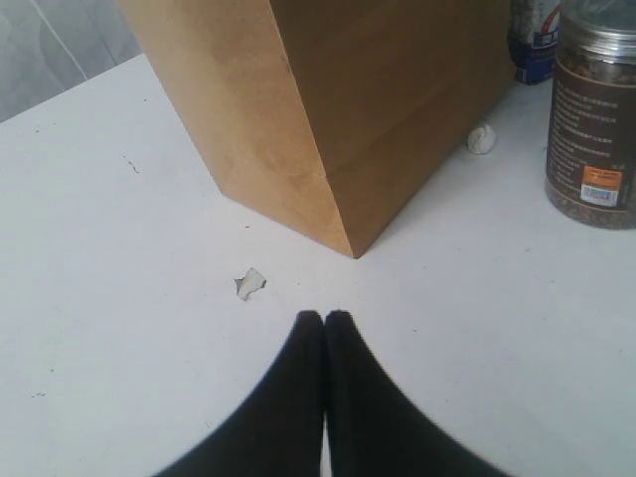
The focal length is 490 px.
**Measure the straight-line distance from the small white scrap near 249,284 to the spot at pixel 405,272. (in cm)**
10.2 centimetres

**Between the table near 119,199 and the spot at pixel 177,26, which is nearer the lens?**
the spot at pixel 177,26

